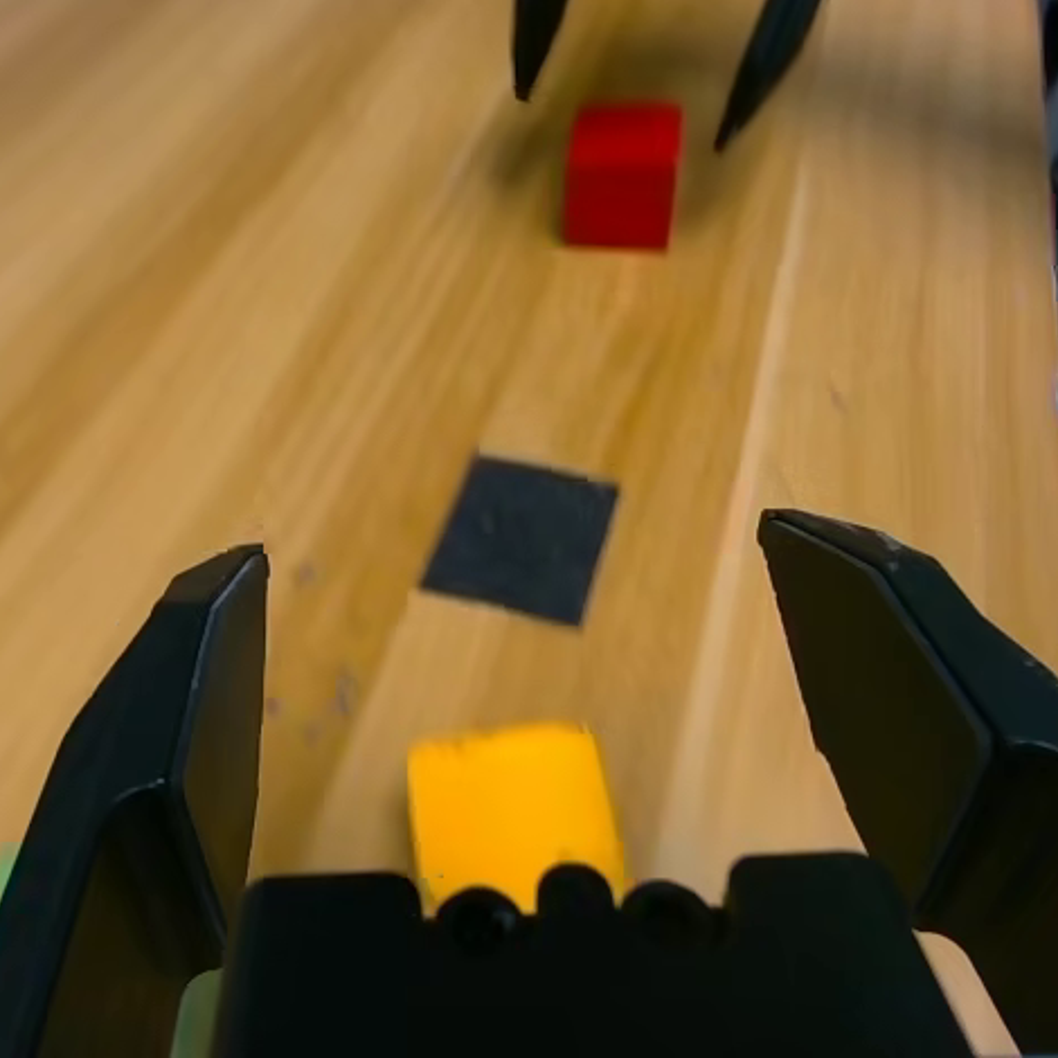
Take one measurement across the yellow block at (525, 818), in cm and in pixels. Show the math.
Real span: about 4.0 cm
Endpoints: (412, 836), (610, 805)
Span in the image = sqrt((610 - 412)^2 + (836 - 805)^2) = 200 px
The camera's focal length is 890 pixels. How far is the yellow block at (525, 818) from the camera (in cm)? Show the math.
Depth = focal length * real span / span in the image = 890 * 4.0 / 200 = 17.8 cm
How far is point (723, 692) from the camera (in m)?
0.237
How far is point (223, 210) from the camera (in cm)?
38.4
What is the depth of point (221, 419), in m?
0.312
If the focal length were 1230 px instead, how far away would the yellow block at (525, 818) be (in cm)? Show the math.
Depth = focal length * real span / span in the image = 1230 * 4.0 / 200 = 24.6 cm
